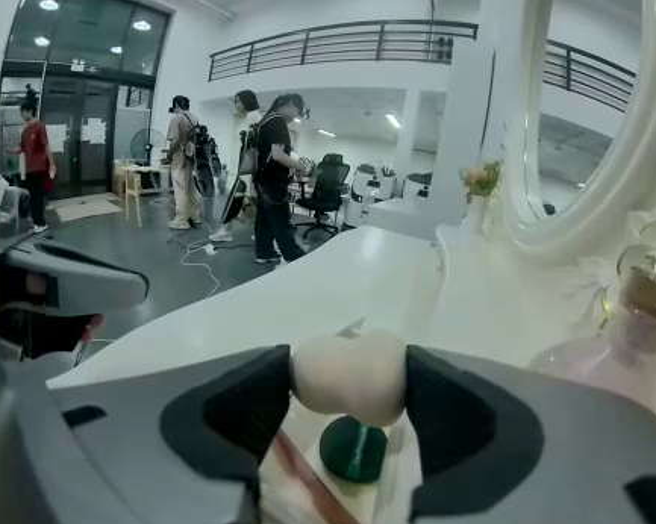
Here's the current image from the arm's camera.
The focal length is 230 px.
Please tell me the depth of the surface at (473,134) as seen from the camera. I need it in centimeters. 100.6 cm
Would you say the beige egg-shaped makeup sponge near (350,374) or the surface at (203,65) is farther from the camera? the surface at (203,65)
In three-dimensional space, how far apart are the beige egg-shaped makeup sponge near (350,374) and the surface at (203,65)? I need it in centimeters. 684.3 cm
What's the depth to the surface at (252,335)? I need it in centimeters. 27.2 cm
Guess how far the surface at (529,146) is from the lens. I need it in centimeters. 34.1 cm
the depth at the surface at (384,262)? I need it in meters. 0.541 m
